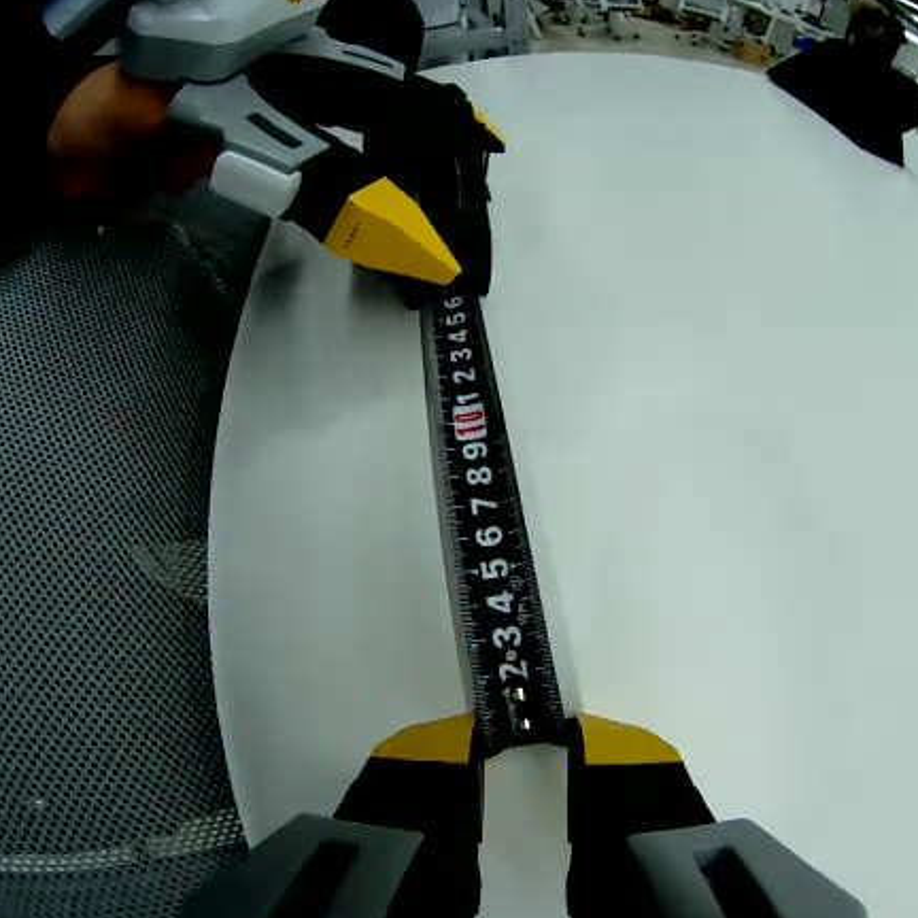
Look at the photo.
Ignore everything else; how wide is the tape measure? -> about 2.2 centimetres
